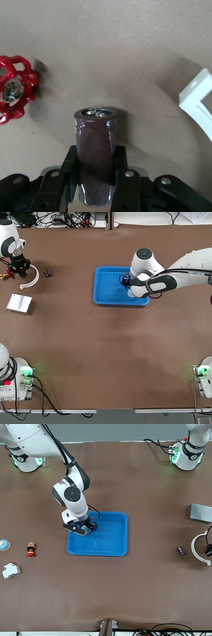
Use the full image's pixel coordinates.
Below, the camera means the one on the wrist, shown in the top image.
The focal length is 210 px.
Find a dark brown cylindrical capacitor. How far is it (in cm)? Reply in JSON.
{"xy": [96, 157], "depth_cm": 13.3}
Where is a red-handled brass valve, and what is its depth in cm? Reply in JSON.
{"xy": [3, 88], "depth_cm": 13.3}
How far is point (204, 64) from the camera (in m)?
0.138
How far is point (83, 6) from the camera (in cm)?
14.9
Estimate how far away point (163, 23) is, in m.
0.139
